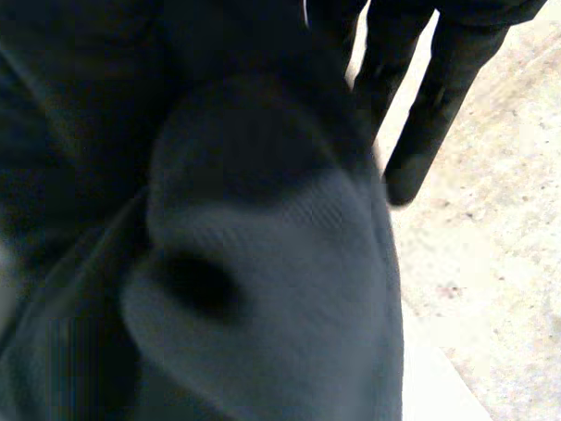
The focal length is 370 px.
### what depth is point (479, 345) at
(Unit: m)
0.55

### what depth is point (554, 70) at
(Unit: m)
0.55

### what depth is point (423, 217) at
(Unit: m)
0.61

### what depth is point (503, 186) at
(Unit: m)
0.56

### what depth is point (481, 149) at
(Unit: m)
0.58

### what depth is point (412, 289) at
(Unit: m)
0.60

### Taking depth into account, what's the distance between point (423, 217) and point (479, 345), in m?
0.21

